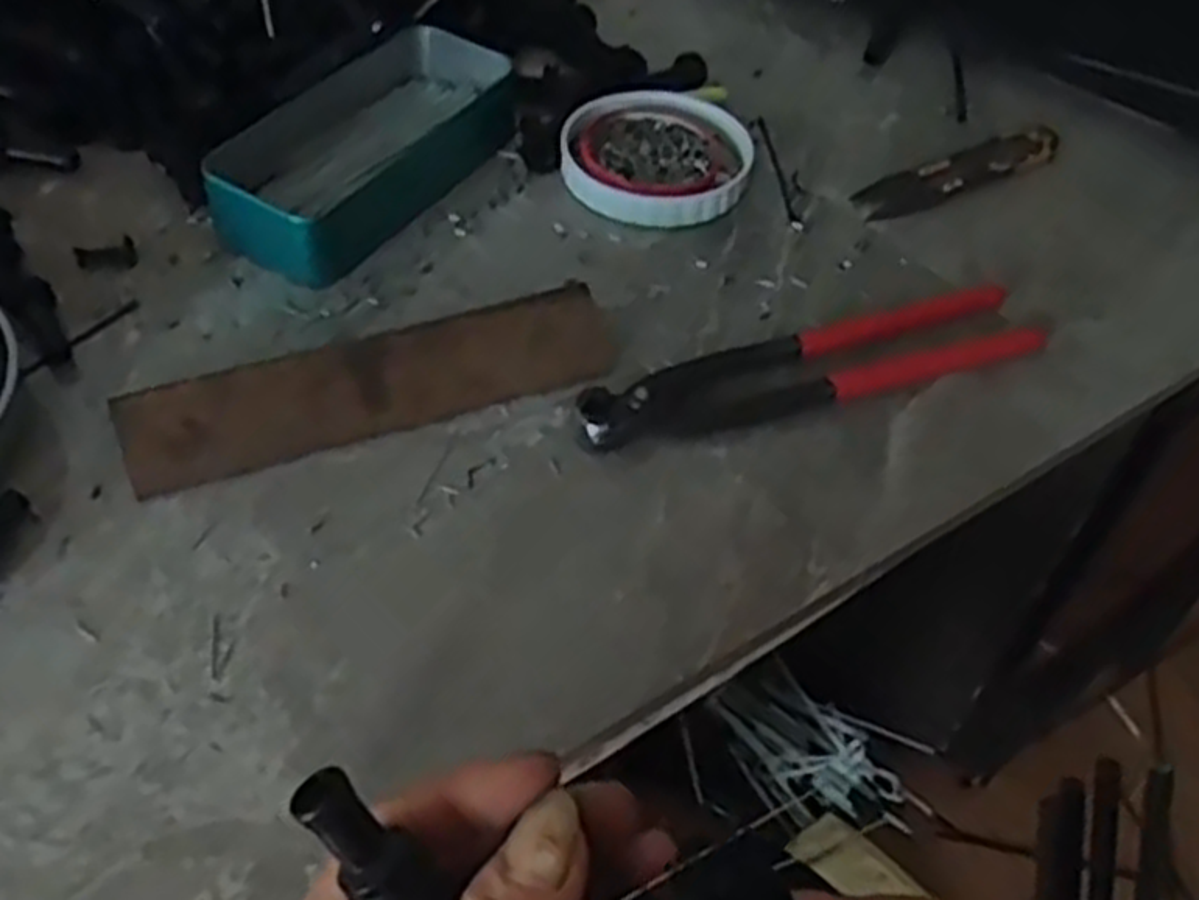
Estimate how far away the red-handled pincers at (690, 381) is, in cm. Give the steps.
Edge pixels: (586, 442), (1037, 329)
Real size ≈ 18.3 cm
Size in pixels = sqrt((1037 - 586)^2 + (442 - 329)^2) = 465 px
Focal length ≈ 1170 px
Depth = focal length * real size / size in pixels = 1170 * 18.3 / 465 = 46.0 cm
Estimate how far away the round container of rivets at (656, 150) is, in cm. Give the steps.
Edge pixels: (561, 159), (754, 159)
Real size ≈ 9.1 cm
Size in pixels = 754 - 561 = 193 px
Depth = focal length * real size / size in pixels = 1170 * 9.1 / 193 = 55.2 cm
